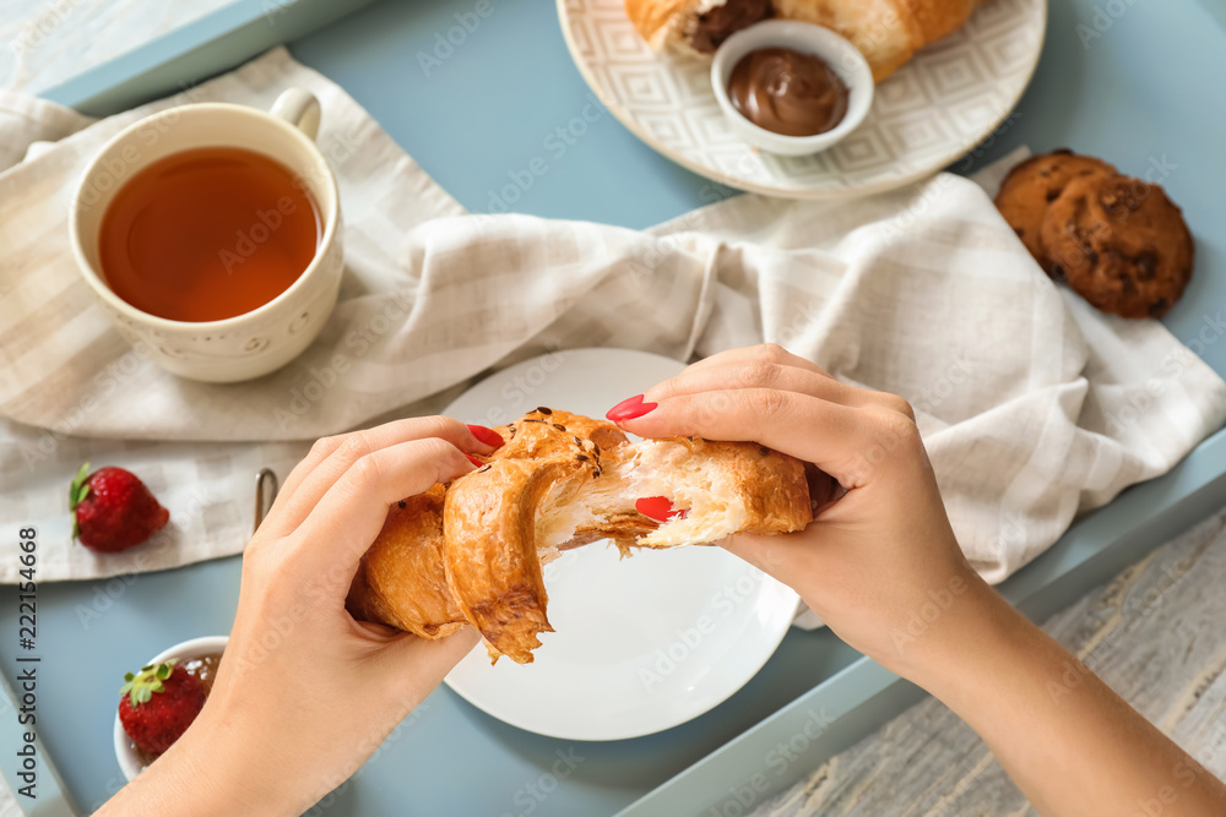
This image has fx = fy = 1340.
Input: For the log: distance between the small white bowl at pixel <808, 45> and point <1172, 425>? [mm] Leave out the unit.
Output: 224
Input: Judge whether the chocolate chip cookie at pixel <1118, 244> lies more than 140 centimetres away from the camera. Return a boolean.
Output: false
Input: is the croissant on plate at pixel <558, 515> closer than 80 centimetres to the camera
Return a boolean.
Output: true
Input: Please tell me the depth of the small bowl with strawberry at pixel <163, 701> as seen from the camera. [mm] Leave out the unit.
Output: 469
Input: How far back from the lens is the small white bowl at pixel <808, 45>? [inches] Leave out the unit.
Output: 23.3
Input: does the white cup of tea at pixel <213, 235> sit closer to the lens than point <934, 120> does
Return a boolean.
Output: true
